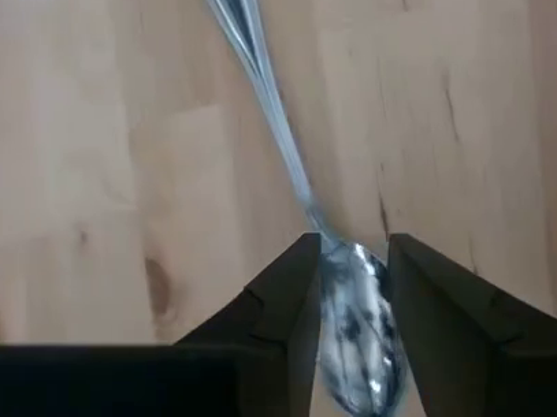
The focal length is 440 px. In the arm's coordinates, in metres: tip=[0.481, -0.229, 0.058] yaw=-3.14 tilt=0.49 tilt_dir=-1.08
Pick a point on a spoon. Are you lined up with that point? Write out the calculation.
Spoon: pixel (360, 321)
Spot straight below the gripper: (377, 238)
Gap right in the image ~ -0.004 m
Gap up in the image ~ -0.027 m
Image right, in the arm's axes = (cos(yaw), sin(yaw)) = (cos(-3.14), sin(-3.14)) = (-1.000, -0.002)
Image up, in the arm's axes = (-sin(yaw), cos(yaw)) = (0.002, -1.000)
Move = gap right * image right + gap up * image up = -0.004 * (-1.000, -0.002) + (-0.027) * (0.002, -1.000) = (0.004, 0.027) m
Target = tip + move = (0.481, -0.229) + (0.004, 0.027) = (0.485, -0.202) m
Distance to move = sqrt(0.004**2 + 0.027**2) = 0.027 m
Lined up (within 0.02 m)? 0.027 >= 0.02, so no
